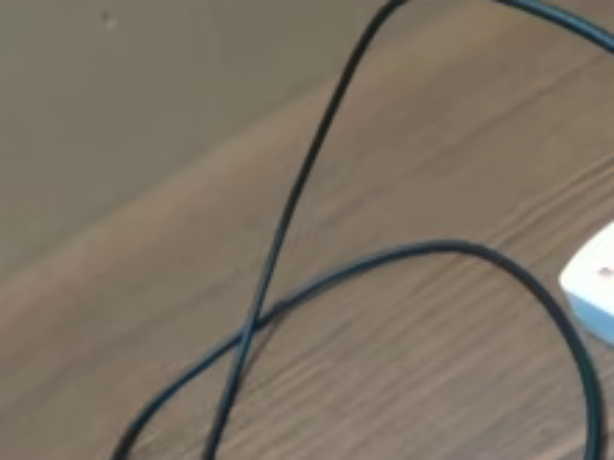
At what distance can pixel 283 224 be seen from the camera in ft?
1.426

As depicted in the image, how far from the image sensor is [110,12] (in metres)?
0.585

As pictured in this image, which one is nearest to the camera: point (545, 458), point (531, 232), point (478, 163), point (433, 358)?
point (545, 458)

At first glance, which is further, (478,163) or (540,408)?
(478,163)

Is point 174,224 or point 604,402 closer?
point 604,402

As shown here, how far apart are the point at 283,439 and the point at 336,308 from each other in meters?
0.074

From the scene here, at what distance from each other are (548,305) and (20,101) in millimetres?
388

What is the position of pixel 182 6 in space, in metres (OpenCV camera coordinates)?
(-0.084, -0.150, 0.596)

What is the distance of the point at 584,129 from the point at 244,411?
0.686ft

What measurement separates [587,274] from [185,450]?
186 mm

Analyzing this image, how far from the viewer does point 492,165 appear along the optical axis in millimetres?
452

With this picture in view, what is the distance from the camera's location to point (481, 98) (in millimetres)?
509

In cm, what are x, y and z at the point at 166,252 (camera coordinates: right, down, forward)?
(-8.6, 1.3, 55.0)

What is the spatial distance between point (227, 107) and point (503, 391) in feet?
1.144

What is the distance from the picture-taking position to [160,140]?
24.80 inches

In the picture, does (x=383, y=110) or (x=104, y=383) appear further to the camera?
(x=383, y=110)

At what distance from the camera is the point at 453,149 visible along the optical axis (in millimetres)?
485

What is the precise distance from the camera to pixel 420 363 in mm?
373

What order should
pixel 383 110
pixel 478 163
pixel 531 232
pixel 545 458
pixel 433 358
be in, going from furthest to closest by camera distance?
pixel 383 110
pixel 478 163
pixel 531 232
pixel 433 358
pixel 545 458

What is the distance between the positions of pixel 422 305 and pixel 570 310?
0.066 metres

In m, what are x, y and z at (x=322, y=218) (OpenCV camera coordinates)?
(0.008, -0.007, 0.492)

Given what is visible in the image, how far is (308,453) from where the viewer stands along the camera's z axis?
0.365 m

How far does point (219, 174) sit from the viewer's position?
599 millimetres
